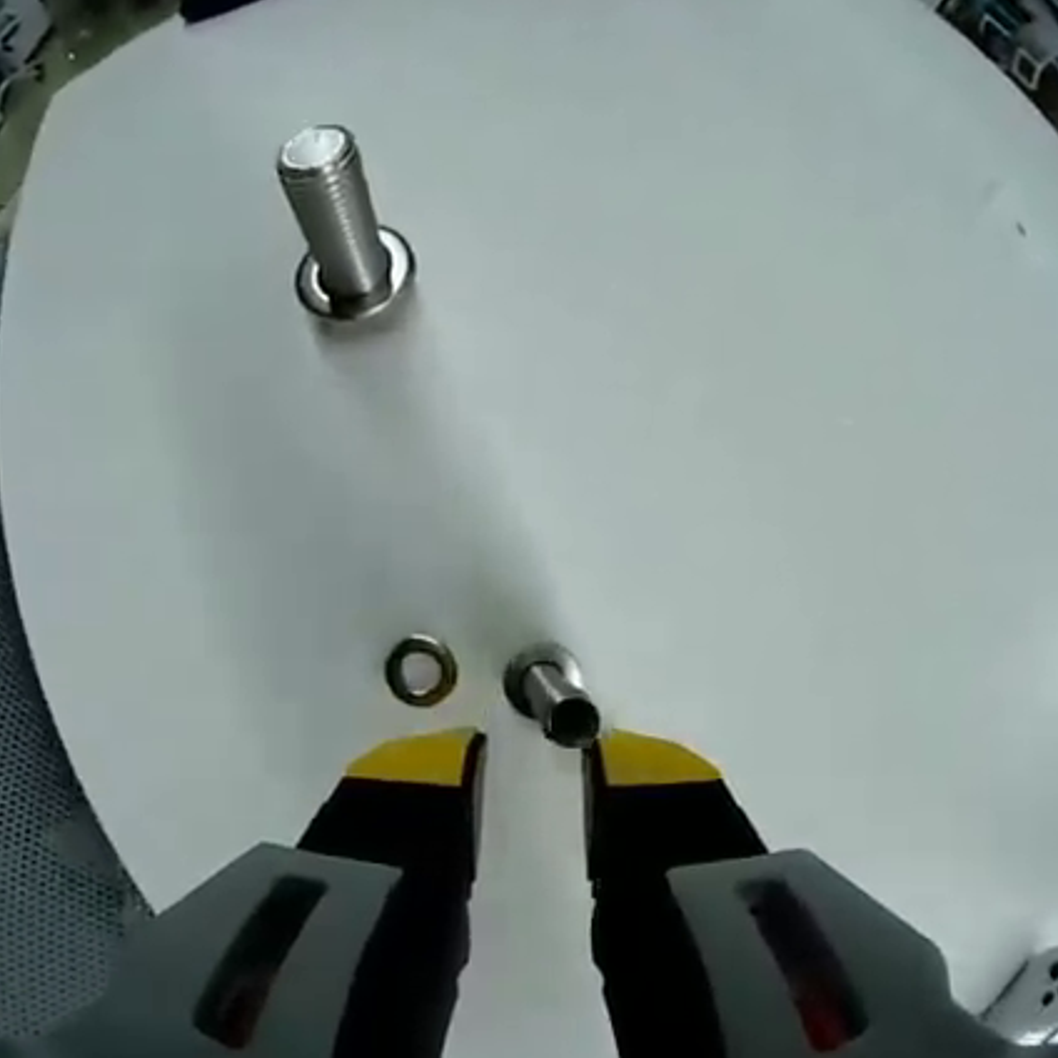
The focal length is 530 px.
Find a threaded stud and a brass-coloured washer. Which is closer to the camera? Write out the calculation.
Threaded stud: pixel (328, 205), depth ≈ 10.2 cm
Brass-coloured washer: pixel (420, 669), depth ≈ 13.2 cm
Compare the depths: 10.2 < 13.2
Closer to the camera: threaded stud
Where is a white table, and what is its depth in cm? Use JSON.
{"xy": [747, 350], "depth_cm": 15.7}
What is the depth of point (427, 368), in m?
0.149
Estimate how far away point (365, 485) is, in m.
0.141
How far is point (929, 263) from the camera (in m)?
0.177
